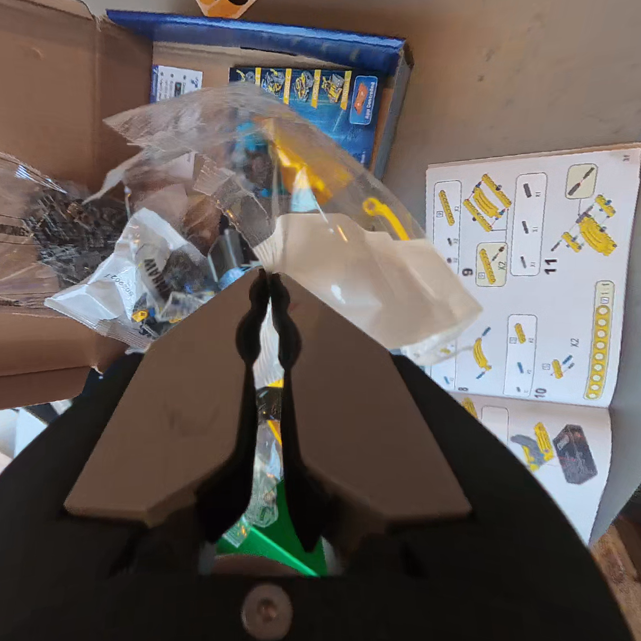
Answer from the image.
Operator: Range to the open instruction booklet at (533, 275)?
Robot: 32.7 centimeters
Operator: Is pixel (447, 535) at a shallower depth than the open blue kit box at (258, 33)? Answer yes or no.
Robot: Yes
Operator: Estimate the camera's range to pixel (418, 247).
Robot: 15.1 centimeters
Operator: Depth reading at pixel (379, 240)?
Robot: 14.5 centimeters
